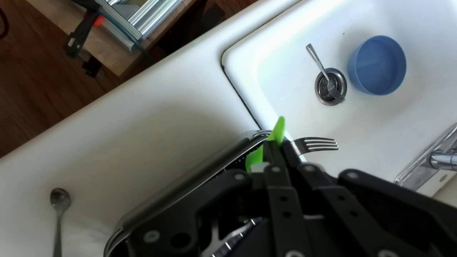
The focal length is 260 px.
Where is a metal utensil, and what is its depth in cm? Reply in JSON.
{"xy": [334, 92], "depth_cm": 79.0}
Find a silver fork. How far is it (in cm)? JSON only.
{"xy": [308, 145], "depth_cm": 36.5}
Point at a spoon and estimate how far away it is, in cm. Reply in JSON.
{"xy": [61, 201], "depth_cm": 42.9}
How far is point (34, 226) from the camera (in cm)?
43.1
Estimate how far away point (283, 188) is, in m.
0.10
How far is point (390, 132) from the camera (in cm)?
82.5
